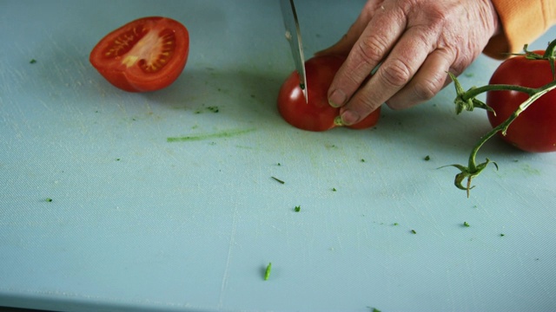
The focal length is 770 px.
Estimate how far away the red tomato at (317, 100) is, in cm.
51.9
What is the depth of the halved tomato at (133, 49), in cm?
54.5
